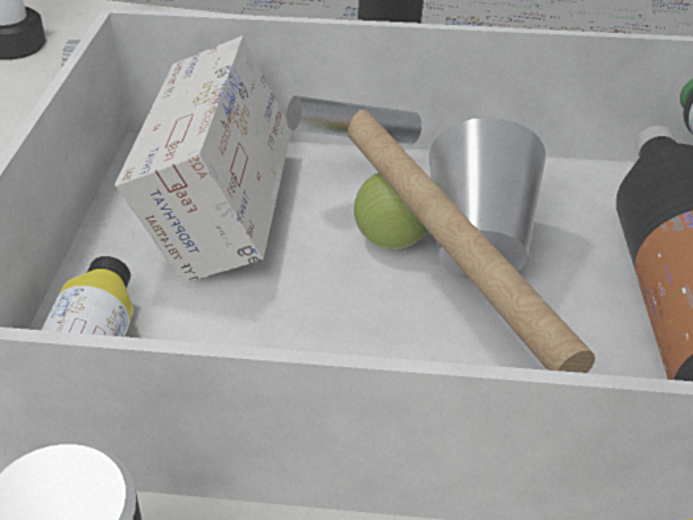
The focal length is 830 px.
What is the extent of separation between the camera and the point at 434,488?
459 mm

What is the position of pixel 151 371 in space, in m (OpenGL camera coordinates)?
(-0.098, -0.056, -0.414)

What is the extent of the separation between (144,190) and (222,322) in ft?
0.352

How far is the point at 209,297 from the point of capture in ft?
2.000

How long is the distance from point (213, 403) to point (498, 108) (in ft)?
1.418

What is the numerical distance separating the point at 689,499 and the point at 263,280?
0.322 meters

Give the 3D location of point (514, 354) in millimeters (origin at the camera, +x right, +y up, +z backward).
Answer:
(115, -65, -578)

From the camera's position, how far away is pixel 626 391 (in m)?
0.400

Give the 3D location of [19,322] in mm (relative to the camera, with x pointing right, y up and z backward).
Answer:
(-224, -43, -559)

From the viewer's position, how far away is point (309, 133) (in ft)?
2.541

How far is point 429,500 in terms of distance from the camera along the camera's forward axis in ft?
1.530

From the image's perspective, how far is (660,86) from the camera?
28.57 inches

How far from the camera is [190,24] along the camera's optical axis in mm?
713

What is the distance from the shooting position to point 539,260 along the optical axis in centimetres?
65.8

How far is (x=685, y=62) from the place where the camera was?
711 mm
